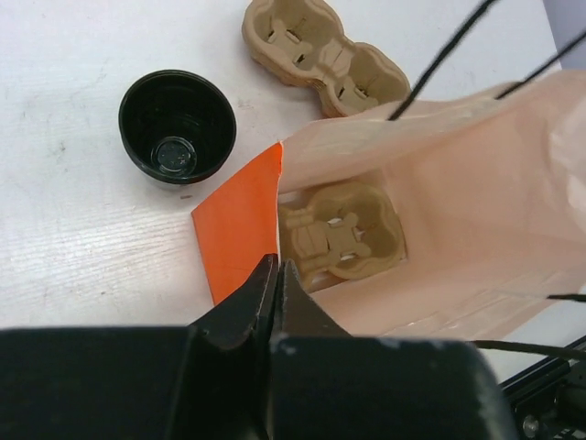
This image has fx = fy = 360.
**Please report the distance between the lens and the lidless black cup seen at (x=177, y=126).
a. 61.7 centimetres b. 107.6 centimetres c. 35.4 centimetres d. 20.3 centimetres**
c

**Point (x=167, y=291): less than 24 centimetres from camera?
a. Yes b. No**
b

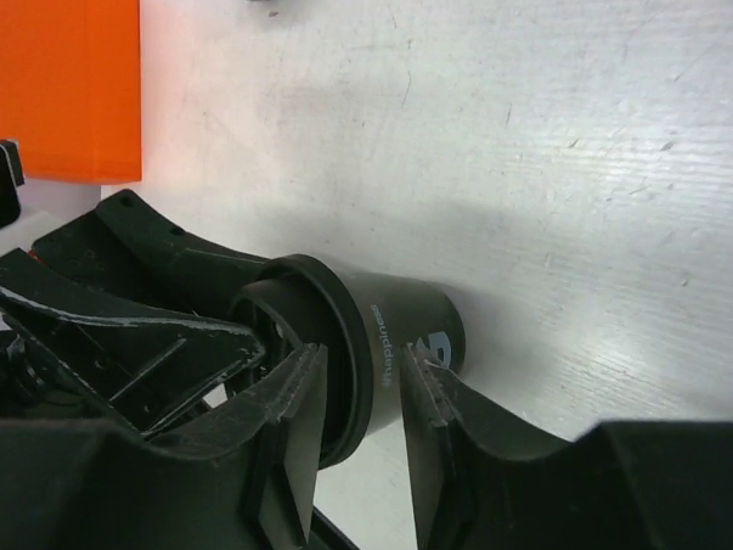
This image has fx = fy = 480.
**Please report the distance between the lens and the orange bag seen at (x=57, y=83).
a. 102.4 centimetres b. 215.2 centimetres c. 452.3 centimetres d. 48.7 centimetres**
d

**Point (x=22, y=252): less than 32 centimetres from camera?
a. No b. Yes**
b

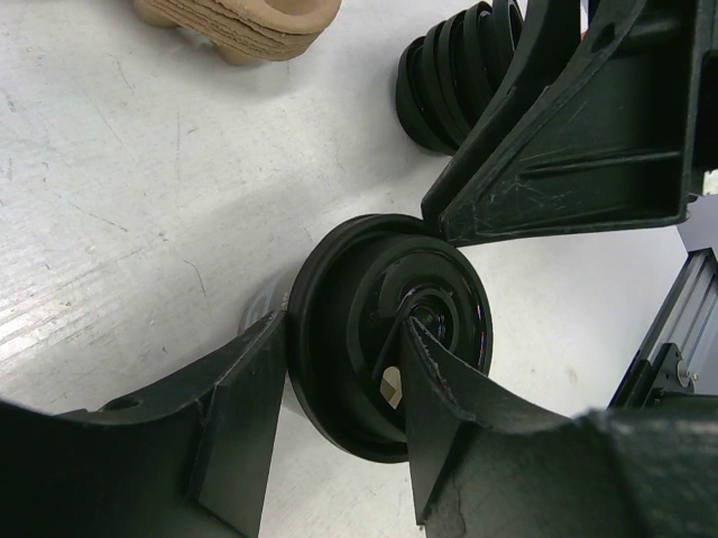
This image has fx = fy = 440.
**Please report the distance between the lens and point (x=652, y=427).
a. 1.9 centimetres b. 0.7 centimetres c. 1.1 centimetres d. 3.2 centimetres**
d

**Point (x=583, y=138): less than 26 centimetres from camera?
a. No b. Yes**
b

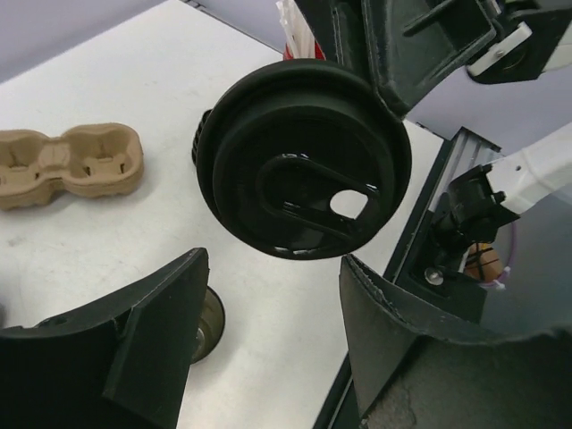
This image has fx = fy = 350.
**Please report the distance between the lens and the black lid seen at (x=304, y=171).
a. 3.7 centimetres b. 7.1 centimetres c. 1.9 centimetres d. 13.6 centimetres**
d

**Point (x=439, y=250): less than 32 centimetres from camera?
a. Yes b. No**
b

